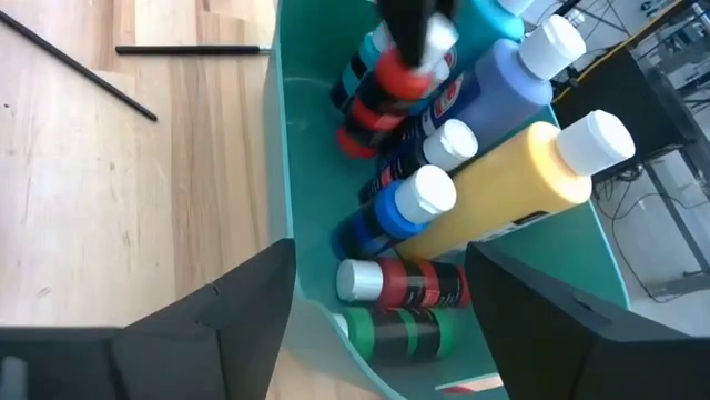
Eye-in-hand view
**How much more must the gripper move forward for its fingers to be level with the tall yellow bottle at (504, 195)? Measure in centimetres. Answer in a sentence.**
The remaining forward travel before the fingers are even with the tall yellow bottle at (504, 195) is 9.2cm.

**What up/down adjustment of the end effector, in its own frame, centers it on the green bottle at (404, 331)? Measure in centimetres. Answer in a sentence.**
The TCP, moving up or down in the gripper frame to center on the green bottle at (404, 331), needs to go 9.9cm down.

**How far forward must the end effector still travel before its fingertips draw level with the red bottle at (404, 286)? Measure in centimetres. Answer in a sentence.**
Along the tool axis, the red bottle at (404, 286) sits beyond the tool tip by 10.7cm.

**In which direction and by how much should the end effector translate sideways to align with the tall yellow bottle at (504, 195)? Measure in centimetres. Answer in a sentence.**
The left/right gap between the gripper fingers and the tall yellow bottle at (504, 195) measures 7.4cm right.

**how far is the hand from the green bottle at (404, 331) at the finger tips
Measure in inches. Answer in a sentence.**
From the end effector fingertips to the green bottle at (404, 331) it is 5.2in.

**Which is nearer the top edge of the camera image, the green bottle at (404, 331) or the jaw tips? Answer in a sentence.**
The jaw tips are closer to the top edge than the green bottle at (404, 331).

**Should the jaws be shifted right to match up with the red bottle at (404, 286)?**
yes

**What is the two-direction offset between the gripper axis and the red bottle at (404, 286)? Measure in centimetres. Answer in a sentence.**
The in-plane displacement from the gripper axis to the red bottle at (404, 286) amounts to 2.4cm right and 8.0cm down.

